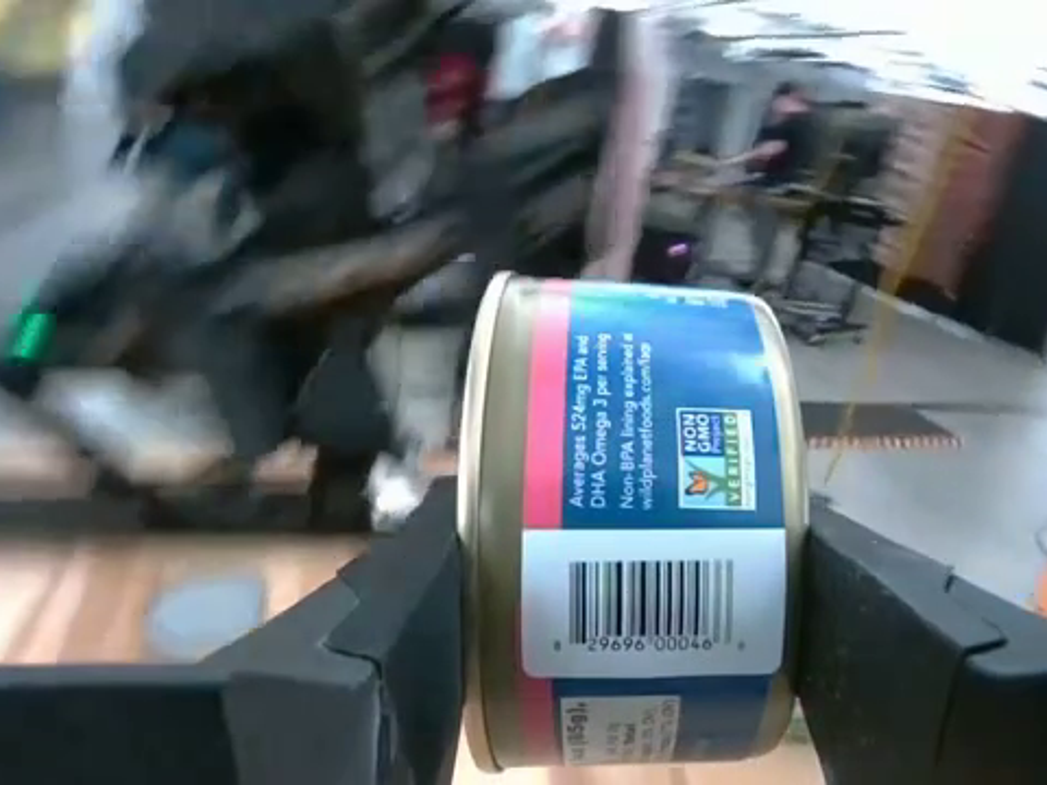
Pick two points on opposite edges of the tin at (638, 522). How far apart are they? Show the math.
Physical span ≈ 4.4 cm
Edge pixels: (459, 522), (805, 522)
Apparent span = 805 − 459 = 346 px
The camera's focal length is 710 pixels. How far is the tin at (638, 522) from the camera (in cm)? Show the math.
Distance = focal length × physical span / apparent span = 710 × 4.4 / 346 = 9.0 cm
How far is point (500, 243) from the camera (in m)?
0.225
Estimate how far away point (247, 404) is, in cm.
20.5
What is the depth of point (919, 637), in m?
0.066
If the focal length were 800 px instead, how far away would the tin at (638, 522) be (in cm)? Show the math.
Distance = focal length × physical span / apparent span = 800 × 4.4 / 346 = 10.2 cm
